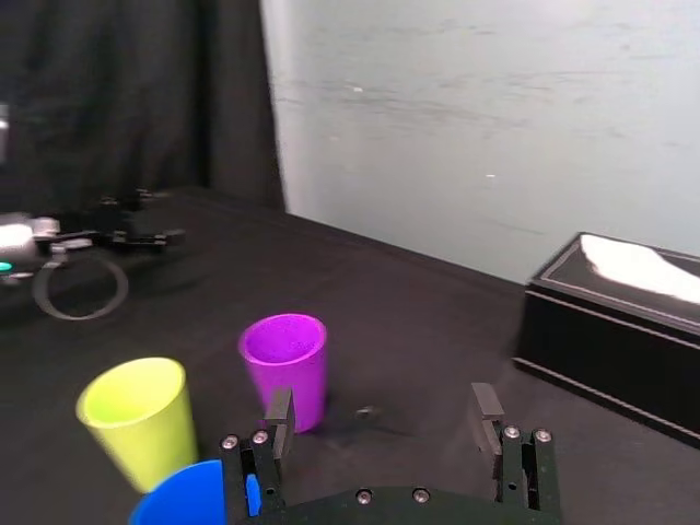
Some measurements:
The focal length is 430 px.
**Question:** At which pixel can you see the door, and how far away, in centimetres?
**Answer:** door not visible

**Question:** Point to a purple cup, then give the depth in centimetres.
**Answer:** column 287, row 366, 30.4 cm

